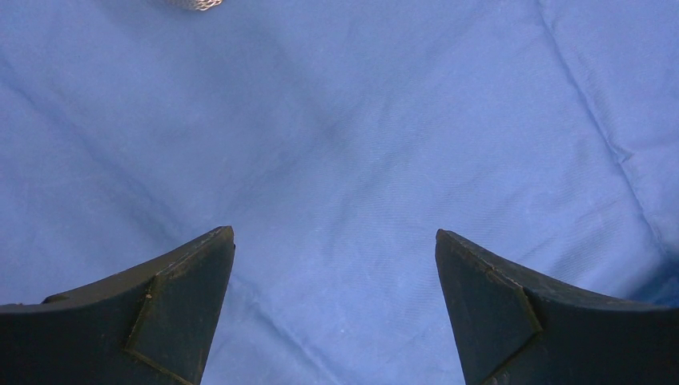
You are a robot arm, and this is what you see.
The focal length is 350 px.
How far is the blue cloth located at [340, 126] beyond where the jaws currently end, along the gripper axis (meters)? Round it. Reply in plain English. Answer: The approach-axis offset between the TCP and the blue cloth located at [340, 126] is 0.12 m.
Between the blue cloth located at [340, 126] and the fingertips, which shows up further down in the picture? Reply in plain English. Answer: The fingertips are further down in the picture.
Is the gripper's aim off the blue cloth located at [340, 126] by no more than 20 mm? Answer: no
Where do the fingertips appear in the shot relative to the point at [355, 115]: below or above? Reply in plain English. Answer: The fingertips appear below the point at [355, 115] in the shot.
